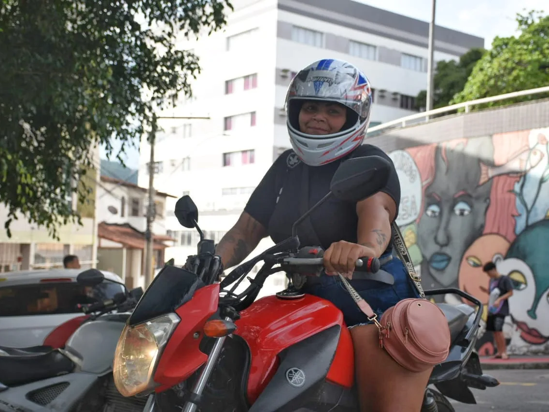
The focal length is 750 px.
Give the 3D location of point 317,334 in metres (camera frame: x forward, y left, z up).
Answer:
(2.52, -0.15, -0.43)

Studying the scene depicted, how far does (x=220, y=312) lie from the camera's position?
241 centimetres

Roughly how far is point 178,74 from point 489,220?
763cm

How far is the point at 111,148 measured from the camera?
11.0 meters

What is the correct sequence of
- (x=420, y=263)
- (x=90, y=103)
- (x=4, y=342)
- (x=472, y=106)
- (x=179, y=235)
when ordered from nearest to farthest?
(x=4, y=342) → (x=90, y=103) → (x=420, y=263) → (x=472, y=106) → (x=179, y=235)

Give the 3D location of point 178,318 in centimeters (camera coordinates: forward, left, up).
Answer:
(222, 28, -33)

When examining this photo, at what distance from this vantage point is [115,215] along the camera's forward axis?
5397 centimetres

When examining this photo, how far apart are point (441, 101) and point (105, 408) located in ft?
155

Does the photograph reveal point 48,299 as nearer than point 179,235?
Yes

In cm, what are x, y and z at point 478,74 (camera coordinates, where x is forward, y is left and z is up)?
(3752, -1024, 659)

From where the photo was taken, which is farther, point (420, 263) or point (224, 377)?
point (420, 263)

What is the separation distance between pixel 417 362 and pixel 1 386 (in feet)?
6.91

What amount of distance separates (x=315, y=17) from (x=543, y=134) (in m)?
38.7

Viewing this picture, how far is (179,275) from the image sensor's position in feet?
7.67

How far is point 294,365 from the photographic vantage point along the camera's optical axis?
2417 mm

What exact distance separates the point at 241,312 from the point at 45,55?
757 centimetres

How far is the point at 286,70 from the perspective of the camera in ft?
161

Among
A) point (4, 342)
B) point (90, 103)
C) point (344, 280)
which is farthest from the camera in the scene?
point (90, 103)

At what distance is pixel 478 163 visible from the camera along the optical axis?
16126 mm

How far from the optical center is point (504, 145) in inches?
615

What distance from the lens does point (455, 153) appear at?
55.4ft

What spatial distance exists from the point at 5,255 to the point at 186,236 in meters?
31.3

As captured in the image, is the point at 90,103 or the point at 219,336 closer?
the point at 219,336
